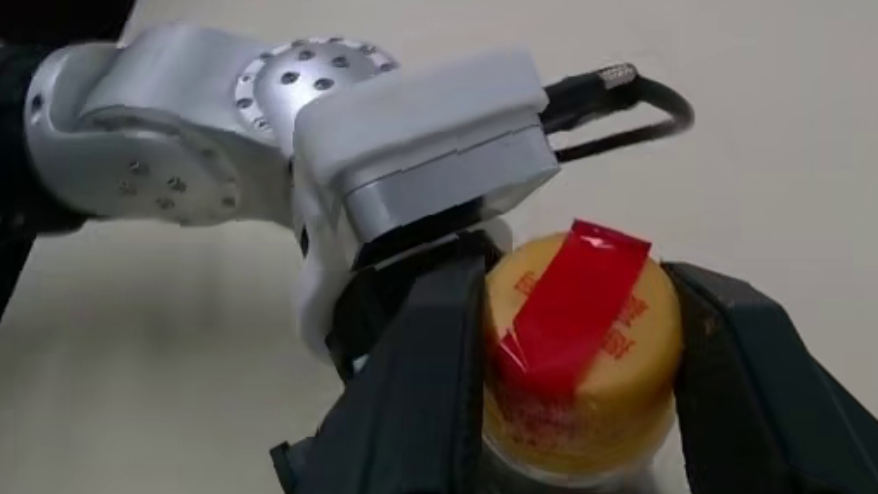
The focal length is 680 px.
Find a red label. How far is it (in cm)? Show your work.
Position in the image: (556, 335)
Edge pixels: (534, 286), (608, 331)
Apparent span = sqrt((608 - 534)^2 + (331 - 286)^2) = 87 px
Real span: about 1.1 cm
Distance from the camera = focal length * real span / apparent span = 680 * 1.1 / 87 = 8.6 cm
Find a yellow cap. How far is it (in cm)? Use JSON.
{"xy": [619, 418], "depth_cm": 8.4}
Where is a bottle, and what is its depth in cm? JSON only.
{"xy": [591, 487], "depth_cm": 10.0}
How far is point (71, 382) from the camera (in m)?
0.295
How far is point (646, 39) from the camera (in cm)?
50.0
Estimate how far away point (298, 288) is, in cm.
18.5
